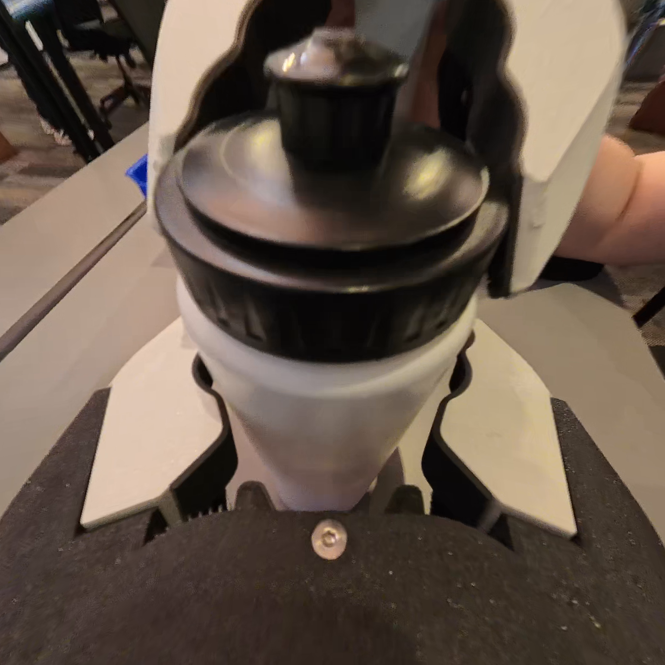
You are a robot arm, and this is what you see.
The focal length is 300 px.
Camera distance of the surface at <62, 164>? (Unit: centimetres) Roughly is fine. Number only.

205

Along the viewing direction, how far away is the surface at <653, 382>? (Unit: centimetres) Roughly is fine. Number only.

25

Which is farther from the spot the photo was taken from, the surface at <34, 15> or the surface at <320, 5>?

surface at <34, 15>

Would you say the surface at <645, 68> sits under 200 cm away from the camera?

No.

Guess how far the surface at <490, 334> is from the lens. (Unit: centimetres) Roughly is fine. Number only.

11

